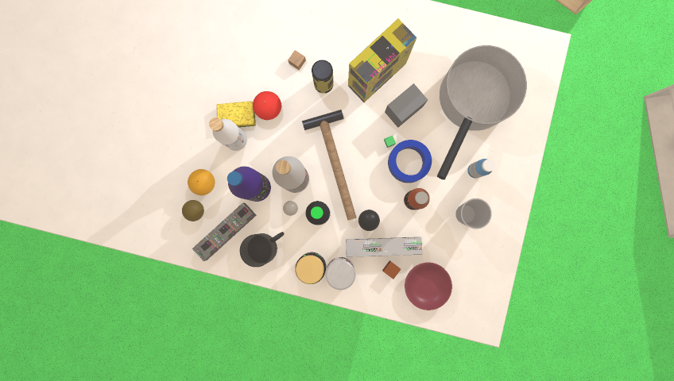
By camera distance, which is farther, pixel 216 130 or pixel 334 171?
pixel 334 171

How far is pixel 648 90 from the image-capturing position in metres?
2.198

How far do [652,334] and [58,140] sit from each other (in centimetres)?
230.5

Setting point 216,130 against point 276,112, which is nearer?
point 216,130

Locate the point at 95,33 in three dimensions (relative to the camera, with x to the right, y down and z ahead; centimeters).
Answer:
(-66.4, -43.2, 142.6)

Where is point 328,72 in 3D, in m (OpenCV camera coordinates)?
(-0.021, -0.292, 1.279)

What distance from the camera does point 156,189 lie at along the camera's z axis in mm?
1399

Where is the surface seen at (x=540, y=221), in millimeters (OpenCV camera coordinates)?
(853, 131, 2168)

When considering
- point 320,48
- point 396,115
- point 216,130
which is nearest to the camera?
point 216,130

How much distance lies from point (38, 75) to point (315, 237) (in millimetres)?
881

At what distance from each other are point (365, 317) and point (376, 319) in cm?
4.7

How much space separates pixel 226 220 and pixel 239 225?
0.038 metres

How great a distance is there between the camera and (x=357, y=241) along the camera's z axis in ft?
4.415

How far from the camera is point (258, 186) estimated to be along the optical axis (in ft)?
3.962

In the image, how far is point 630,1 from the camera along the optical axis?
2.222 metres

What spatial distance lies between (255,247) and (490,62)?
804mm

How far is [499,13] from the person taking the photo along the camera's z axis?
2222 millimetres

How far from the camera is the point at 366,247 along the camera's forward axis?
1345 mm

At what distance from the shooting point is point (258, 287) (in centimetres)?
215.8

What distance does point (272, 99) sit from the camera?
134.5 centimetres

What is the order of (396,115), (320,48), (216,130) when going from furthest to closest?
1. (320,48)
2. (396,115)
3. (216,130)

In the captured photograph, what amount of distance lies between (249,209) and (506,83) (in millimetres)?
772
